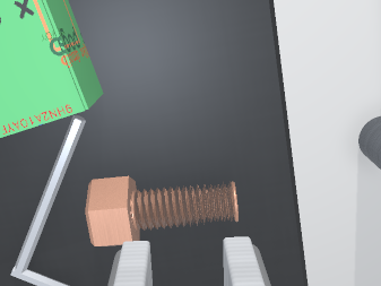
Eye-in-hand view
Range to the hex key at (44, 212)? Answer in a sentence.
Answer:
As far as I can tell, the hex key at (44, 212) is 18.7 cm from the camera.
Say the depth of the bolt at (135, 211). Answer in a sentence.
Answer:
From where the picture was taken, the bolt at (135, 211) is about 17.3 cm away.
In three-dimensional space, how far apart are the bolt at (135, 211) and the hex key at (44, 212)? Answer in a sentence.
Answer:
The distance separating the bolt at (135, 211) and the hex key at (44, 212) is roughly 4.2 cm.
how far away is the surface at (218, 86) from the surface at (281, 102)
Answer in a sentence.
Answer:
The 3D distance between the surface at (281, 102) and the surface at (218, 86) comes to 2.5 cm.
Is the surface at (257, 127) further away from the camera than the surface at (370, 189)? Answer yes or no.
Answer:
No.
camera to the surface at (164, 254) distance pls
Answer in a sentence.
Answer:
The camera sees the surface at (164, 254) at a depth of 19.8 cm.
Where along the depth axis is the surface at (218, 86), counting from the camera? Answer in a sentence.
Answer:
The camera's distance to the surface at (218, 86) comes out to 17.6 cm.
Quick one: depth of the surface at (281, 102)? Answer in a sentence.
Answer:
The camera's distance to the surface at (281, 102) comes out to 17.8 cm.
